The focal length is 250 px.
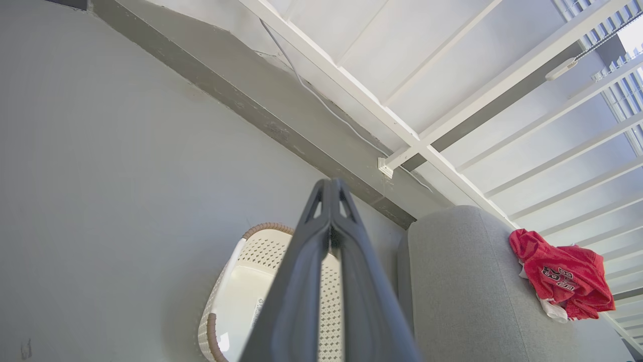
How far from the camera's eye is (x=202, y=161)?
1.938 feet

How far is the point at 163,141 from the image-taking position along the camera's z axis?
1.826 ft

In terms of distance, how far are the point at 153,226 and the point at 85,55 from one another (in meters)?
0.453

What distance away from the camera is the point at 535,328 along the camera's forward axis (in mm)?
442

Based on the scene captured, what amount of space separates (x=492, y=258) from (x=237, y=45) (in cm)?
95.7

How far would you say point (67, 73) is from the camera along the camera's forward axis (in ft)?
1.627

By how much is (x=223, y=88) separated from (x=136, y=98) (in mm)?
214

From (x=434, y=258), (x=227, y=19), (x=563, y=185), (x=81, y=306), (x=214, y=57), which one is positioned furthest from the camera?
(x=563, y=185)

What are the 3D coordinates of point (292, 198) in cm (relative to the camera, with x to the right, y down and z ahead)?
(-8.0, 7.6, 70.4)

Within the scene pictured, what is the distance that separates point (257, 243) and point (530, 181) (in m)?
1.012

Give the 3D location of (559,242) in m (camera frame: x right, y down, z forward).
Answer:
(1.098, 0.324, 1.069)

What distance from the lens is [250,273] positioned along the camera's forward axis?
514mm

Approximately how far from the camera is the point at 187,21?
2.363 ft

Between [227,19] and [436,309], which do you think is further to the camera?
[227,19]

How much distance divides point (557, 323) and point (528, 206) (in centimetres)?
76.8

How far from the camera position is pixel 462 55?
2.892 feet

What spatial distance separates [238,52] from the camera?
2.616 feet

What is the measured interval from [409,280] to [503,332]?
246 mm

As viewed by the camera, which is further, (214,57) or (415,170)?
(415,170)

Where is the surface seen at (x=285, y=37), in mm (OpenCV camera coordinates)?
(-102, -390, 708)

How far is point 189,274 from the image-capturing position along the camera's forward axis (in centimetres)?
44.8

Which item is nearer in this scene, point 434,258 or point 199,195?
point 199,195

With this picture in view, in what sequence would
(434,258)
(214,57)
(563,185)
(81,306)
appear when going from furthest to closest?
(563,185)
(214,57)
(434,258)
(81,306)
